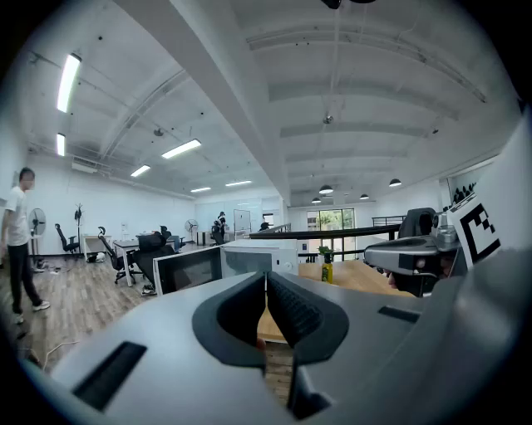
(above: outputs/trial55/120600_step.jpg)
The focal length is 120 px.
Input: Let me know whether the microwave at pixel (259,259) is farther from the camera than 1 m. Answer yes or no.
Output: no
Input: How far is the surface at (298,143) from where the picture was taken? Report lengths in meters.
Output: 4.40 m
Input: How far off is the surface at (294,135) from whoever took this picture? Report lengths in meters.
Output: 3.88 m
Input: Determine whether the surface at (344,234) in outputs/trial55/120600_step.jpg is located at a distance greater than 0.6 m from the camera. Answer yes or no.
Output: yes
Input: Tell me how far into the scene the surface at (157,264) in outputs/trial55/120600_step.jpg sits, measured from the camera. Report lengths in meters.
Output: 0.40 m
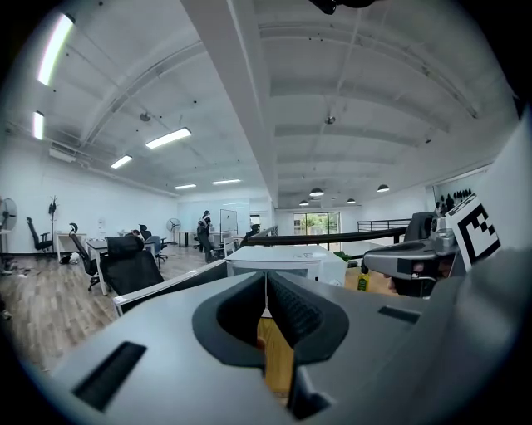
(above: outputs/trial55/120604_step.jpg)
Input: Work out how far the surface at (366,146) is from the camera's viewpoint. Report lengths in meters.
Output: 4.05 m
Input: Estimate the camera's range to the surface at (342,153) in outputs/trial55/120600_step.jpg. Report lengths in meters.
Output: 4.89 m
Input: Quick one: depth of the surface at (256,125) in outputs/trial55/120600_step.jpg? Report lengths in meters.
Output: 1.52 m
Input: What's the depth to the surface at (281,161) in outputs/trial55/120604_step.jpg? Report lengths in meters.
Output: 5.57 m
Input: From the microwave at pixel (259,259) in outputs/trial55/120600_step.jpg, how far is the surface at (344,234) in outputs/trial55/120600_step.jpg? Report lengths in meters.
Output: 1.06 m
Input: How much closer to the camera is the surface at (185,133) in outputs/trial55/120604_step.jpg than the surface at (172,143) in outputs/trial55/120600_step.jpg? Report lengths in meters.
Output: 1.40 m
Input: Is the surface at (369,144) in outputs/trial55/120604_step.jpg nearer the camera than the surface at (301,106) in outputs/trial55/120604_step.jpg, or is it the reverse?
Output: the surface at (301,106) in outputs/trial55/120604_step.jpg
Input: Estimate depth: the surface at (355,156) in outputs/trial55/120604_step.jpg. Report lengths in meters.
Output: 4.85 m
